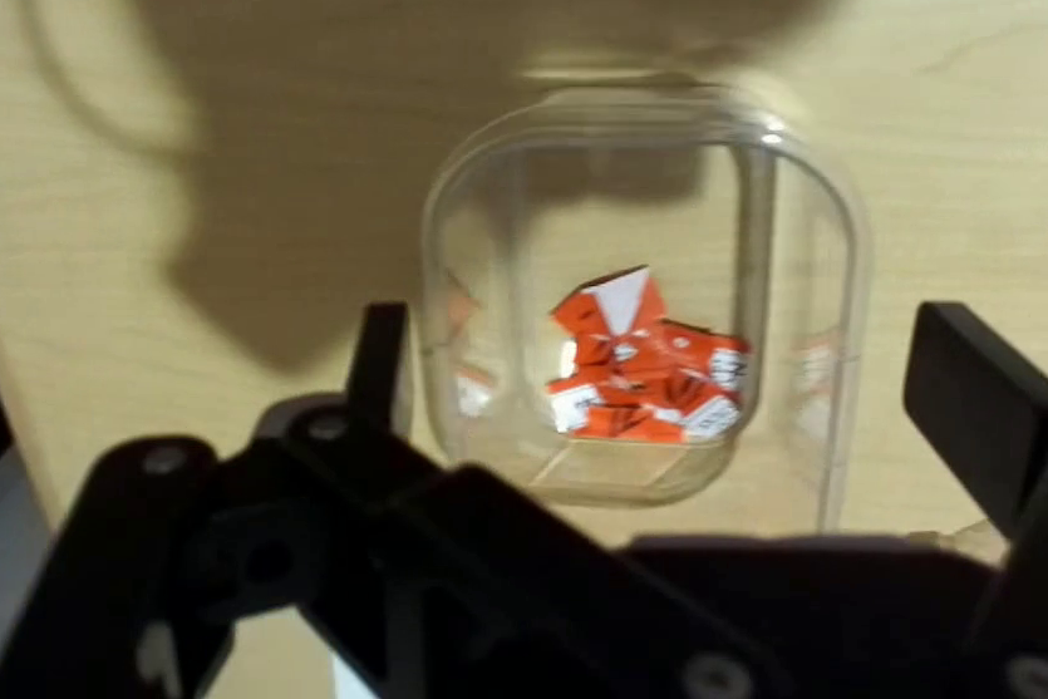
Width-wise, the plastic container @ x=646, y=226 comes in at 17 cm.
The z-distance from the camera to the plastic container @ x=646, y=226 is 35 cm.
